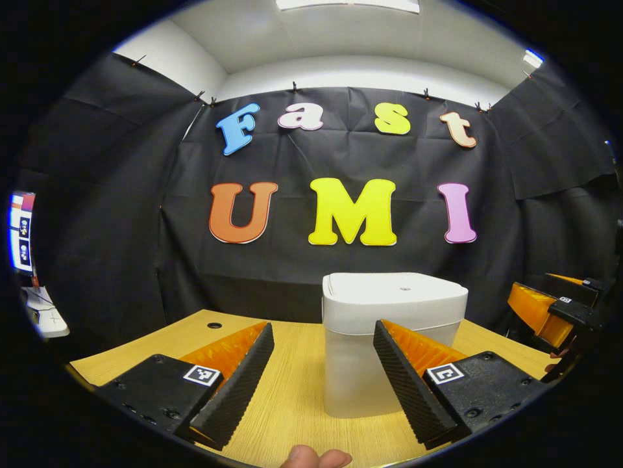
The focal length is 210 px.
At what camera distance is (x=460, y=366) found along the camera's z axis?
0.056 m

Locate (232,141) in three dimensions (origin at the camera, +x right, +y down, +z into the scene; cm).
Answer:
(-40.2, -52.3, 89.1)

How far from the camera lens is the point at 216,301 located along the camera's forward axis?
0.756 m

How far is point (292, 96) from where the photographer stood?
35.31 inches

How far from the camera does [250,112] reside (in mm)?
900

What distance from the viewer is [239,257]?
2.530ft

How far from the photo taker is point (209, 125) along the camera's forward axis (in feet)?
2.932

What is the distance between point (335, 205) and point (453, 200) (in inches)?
20.36

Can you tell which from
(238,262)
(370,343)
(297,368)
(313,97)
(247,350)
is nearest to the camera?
(247,350)

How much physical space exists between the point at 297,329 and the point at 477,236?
2.721 ft

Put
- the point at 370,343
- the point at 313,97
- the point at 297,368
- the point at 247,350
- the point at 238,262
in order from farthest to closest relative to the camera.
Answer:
the point at 313,97 → the point at 238,262 → the point at 297,368 → the point at 370,343 → the point at 247,350

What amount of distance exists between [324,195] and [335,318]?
659 mm

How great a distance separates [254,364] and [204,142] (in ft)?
3.680

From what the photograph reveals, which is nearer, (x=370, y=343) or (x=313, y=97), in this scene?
(x=370, y=343)

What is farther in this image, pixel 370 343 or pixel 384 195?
pixel 384 195

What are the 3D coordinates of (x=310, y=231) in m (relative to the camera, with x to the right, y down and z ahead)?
(-0.004, -0.013, 0.791)

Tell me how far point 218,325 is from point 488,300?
1.064 meters

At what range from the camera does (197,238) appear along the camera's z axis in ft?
2.599

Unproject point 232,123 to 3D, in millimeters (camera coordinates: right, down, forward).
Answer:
(-435, -667, 902)

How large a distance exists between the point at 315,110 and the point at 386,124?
14.31 inches

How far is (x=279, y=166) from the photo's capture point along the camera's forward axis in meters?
0.851

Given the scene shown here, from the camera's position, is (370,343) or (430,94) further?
(430,94)

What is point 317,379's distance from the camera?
1.157ft
